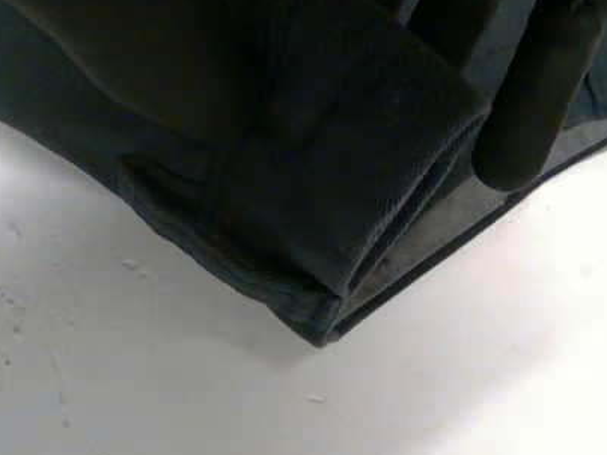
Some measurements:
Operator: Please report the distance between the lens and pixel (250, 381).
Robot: 7.4 in.
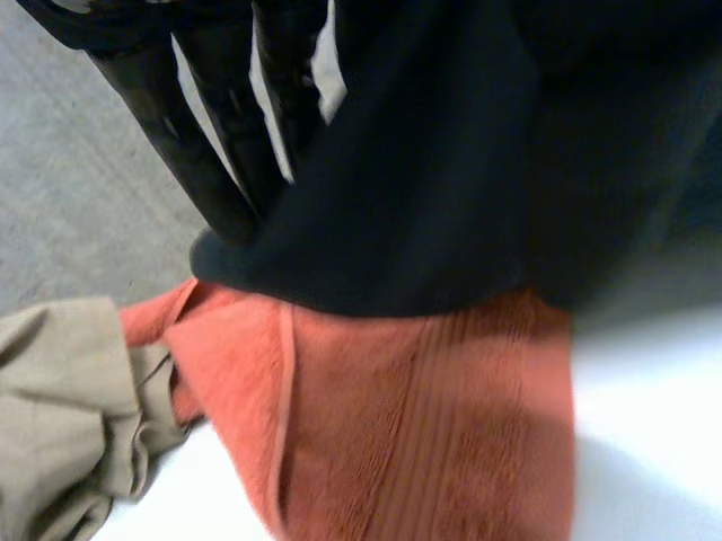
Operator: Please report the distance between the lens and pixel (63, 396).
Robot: 10.3 in.
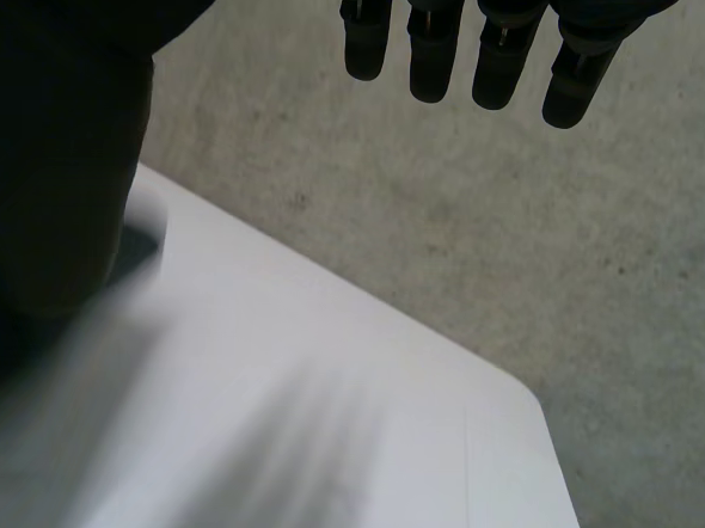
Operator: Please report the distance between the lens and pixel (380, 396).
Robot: 18.9 in.
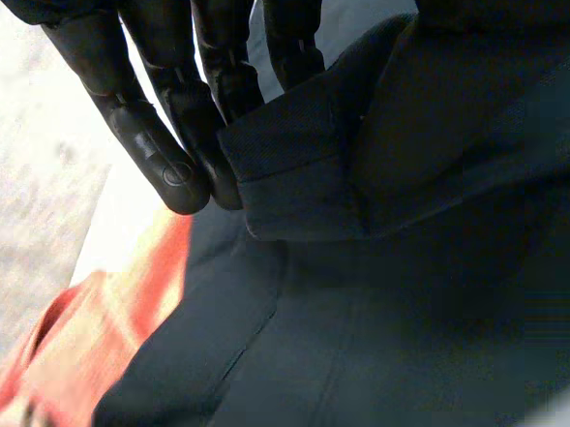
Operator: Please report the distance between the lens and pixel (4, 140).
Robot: 20.2 in.
